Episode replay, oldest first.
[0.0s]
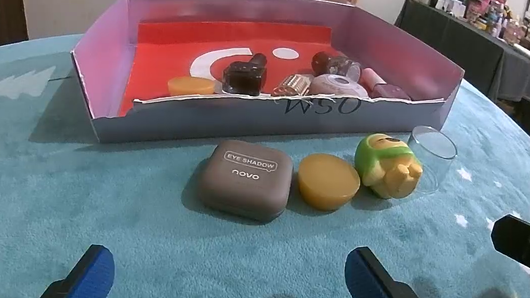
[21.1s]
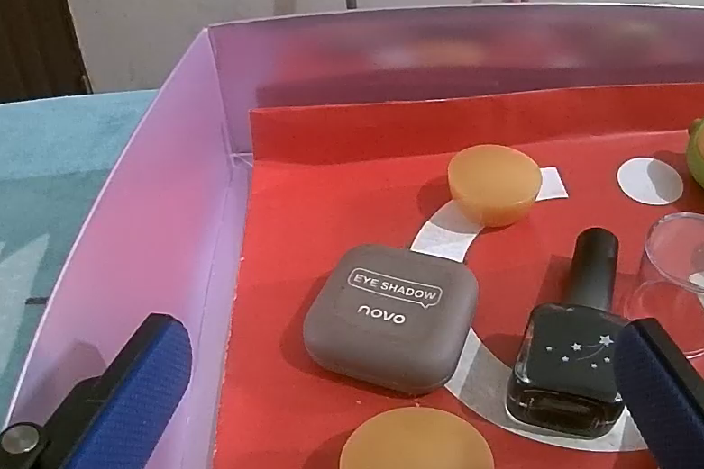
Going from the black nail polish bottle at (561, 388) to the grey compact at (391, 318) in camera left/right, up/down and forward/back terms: 4.6cm left, 1.4cm up and 2.4cm forward.
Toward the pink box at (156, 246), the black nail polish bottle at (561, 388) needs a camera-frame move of 11.7cm left, 3.5cm up and 2.1cm forward.
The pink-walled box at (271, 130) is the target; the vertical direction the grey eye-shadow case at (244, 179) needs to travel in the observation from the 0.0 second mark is up.
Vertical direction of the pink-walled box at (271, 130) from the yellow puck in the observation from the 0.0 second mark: up
